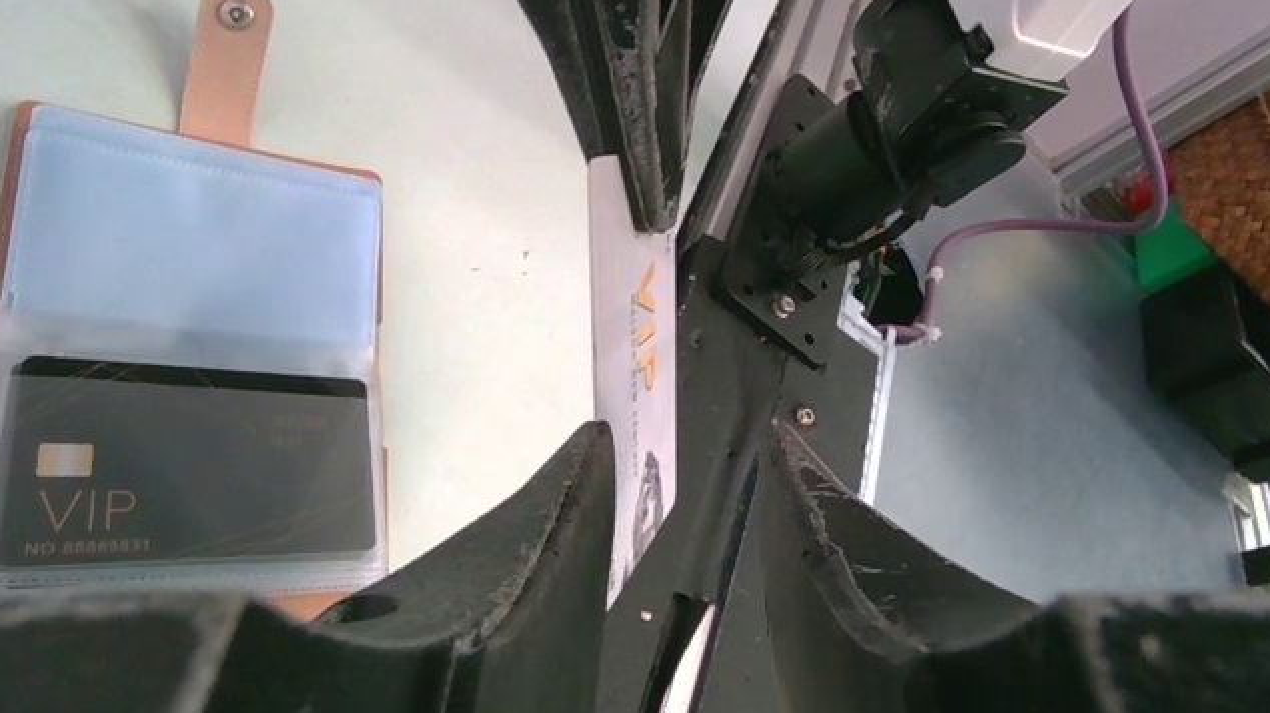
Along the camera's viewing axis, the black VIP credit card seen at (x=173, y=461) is 22.2 centimetres out.
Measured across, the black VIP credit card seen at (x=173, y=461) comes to 5.2 centimetres.
